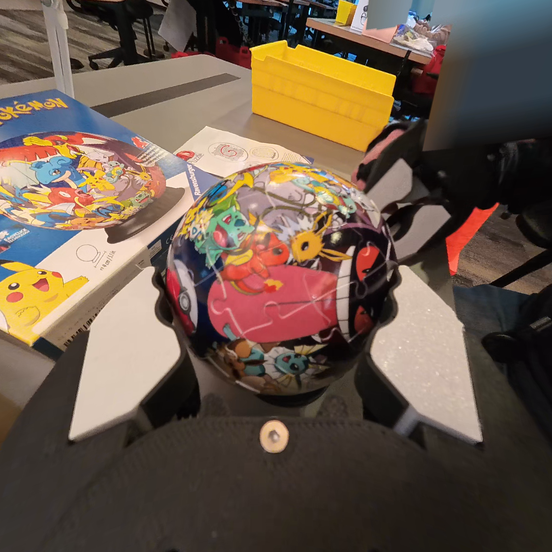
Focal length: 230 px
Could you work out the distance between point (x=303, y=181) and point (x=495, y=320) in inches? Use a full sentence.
From point (x=303, y=181) to point (x=495, y=320) it is 14.5in.
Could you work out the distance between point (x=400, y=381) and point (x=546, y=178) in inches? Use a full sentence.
From point (x=400, y=381) to point (x=546, y=178) it is 15.2in.
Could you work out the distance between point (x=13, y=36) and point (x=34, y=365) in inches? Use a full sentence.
From point (x=13, y=36) to point (x=34, y=365) it is 168.2in.
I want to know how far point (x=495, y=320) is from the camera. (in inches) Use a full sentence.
Relative to the camera, point (x=495, y=320) sits at a depth of 12.3in.
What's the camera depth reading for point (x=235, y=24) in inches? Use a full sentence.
Along the camera's viewing axis, point (x=235, y=24) is 105.1in out.
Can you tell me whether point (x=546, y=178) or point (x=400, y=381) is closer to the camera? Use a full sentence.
Comparing point (x=546, y=178) with point (x=400, y=381), the nearer to the camera is point (x=400, y=381).
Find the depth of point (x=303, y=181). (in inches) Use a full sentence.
The depth of point (x=303, y=181) is 3.9in.
